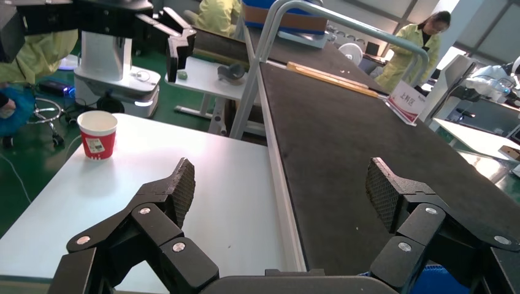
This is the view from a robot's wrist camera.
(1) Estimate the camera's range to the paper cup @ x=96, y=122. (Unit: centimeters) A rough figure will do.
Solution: It's about 64 centimeters away.
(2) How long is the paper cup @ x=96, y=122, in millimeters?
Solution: My estimate is 121 millimeters.
